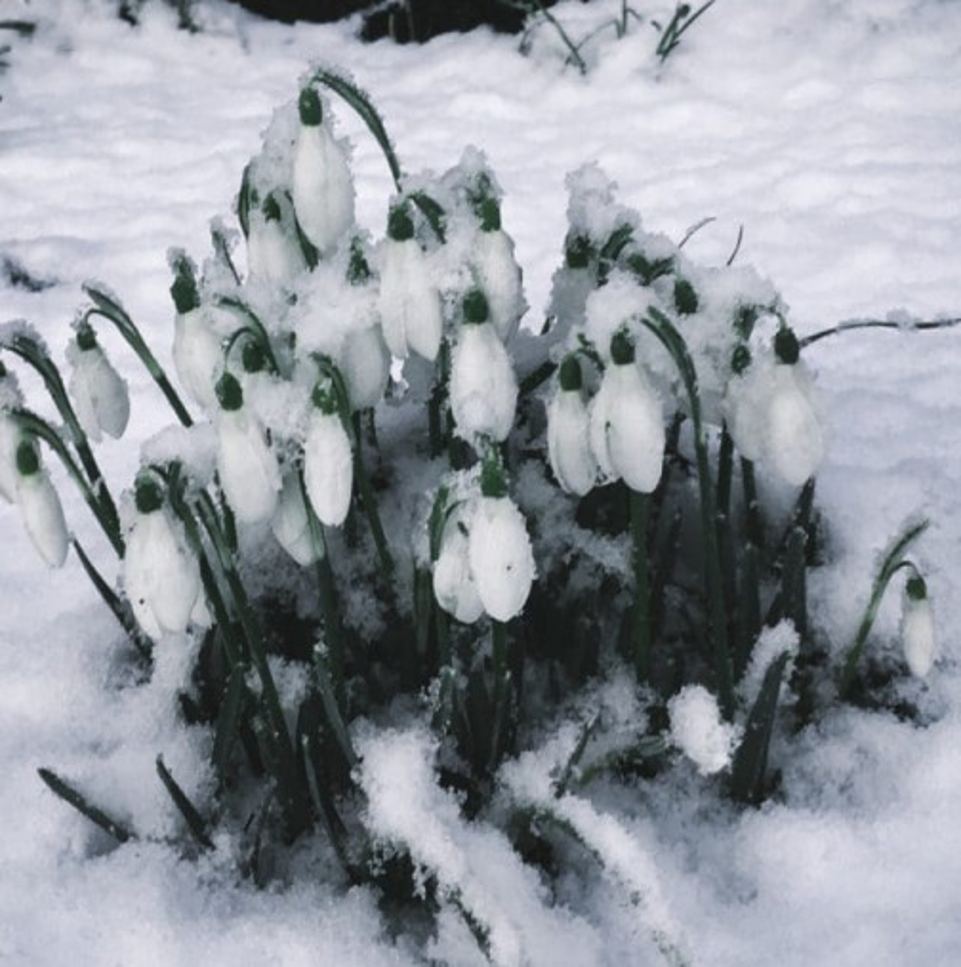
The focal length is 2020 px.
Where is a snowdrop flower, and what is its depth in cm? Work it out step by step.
Position in the image: (321, 178)
Edge pixels: (309, 88), (328, 252)
Apparent size = sqrt((328 - 309)^2 + (252 - 88)^2) = 165 px
Real size: about 2.8 cm
Depth = focal length * real size / apparent size = 2020 * 2.8 / 165 = 34.3 cm
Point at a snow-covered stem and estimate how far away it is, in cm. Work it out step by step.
Position in the image: (876, 601)
Edge pixels: (838, 693), (918, 521)
Apparent size = sqrt((918 - 838)^2 + (693 - 521)^2) = 190 px
Real size: about 3.4 cm
Depth = focal length * real size / apparent size = 2020 * 3.4 / 190 = 36.1 cm
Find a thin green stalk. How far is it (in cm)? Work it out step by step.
Position in the image: (706, 504)
Edge pixels: (656, 309), (733, 714)
Apparent size = sqrt((733 - 656)^2 + (714 - 309)^2) = 412 px
Real size: about 6.5 cm
Depth = focal length * real size / apparent size = 2020 * 6.5 / 412 = 31.9 cm
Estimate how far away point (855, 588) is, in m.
0.405
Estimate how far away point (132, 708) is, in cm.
39.3
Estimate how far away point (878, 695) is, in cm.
39.5
